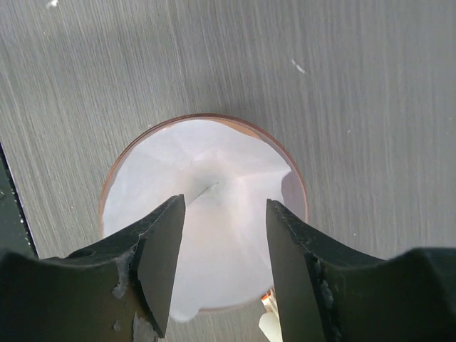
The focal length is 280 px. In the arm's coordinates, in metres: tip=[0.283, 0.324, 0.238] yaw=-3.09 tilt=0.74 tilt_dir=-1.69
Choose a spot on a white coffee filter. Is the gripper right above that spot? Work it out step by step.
White coffee filter: pixel (206, 234)
Spot straight below the gripper: (201, 159)
Error right in the image ≈ -0.006 m
Error up in the image ≈ -0.033 m
Image right, in the arm's axes = (cos(yaw), sin(yaw)) = (cos(-3.09), sin(-3.09)) = (-0.999, -0.052)
Image up, in the arm's axes = (-sin(yaw), cos(yaw)) = (0.052, -0.999)
Move = error right × image right + error up × image up = -0.006 × (-0.999, -0.052) + (-0.033) × (0.052, -0.999) = (0.004, 0.033) m
New position = tip + move = (0.283, 0.324) + (0.004, 0.033) = (0.287, 0.357) m
Length of the move = √(0.004² + 0.033²) = 0.033 m
Lined up (within 0.02 m)? 0.033 ≥ 0.02, so no
